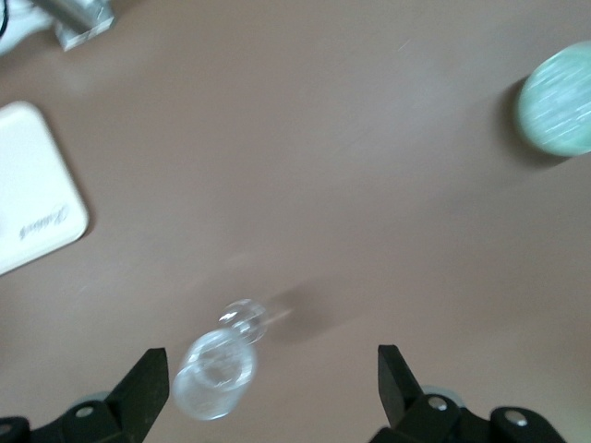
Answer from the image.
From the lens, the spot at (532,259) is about 52.3 centimetres away.
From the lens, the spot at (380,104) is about 51.8 centimetres away.
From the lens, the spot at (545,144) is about 47.3 centimetres away.
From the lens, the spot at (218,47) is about 52.2 centimetres away.
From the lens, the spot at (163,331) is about 55.7 centimetres away.
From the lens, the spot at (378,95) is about 51.7 centimetres away.
